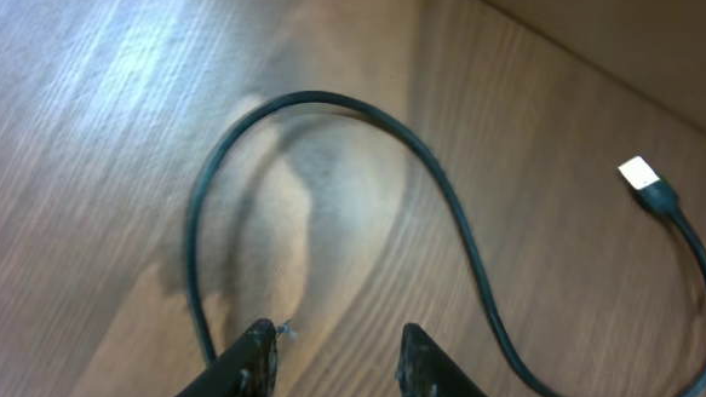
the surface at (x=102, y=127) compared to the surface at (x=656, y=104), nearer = The surface at (x=102, y=127).
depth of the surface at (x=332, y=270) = 19.9 centimeters.
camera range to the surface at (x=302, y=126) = 20.5 centimeters.
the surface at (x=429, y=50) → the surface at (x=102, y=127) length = 17.7 centimeters.
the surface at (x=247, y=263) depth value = 19.2 centimeters.
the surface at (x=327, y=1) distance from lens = 21.7 centimeters.
